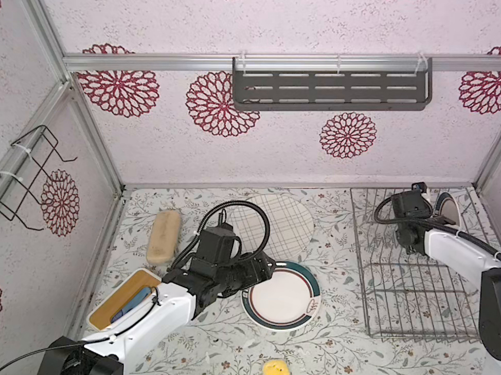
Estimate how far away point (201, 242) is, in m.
0.680
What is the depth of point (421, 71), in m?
0.946
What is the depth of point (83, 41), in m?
0.911
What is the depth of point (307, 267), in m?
1.033
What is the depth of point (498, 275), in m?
0.526
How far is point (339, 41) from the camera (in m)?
0.922
